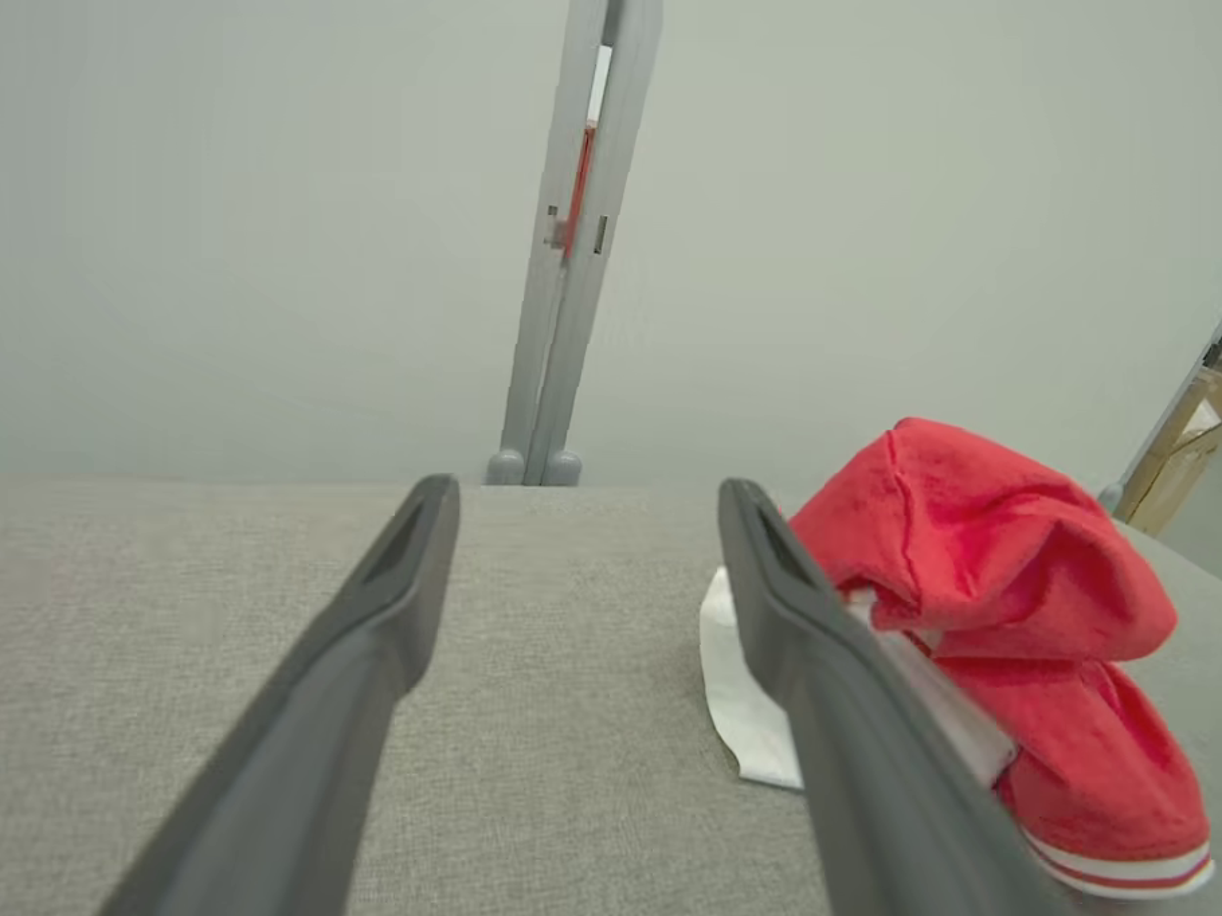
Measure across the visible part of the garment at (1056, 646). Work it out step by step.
True size ≈ 7.4 cm
Edges: (979, 706), (1154, 573)
Apparent size = sqrt((1154 - 979)^2 + (706 - 573)^2) = 220 px
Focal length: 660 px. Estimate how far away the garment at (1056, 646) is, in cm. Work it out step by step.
Depth = focal length * true size / apparent size = 660 * 7.4 / 220 = 22.2 cm
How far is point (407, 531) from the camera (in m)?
0.09
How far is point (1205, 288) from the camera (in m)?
0.88
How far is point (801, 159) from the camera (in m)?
0.65
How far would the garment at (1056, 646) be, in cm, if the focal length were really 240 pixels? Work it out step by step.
Depth = focal length * true size / apparent size = 240 * 7.4 / 220 = 8.1 cm
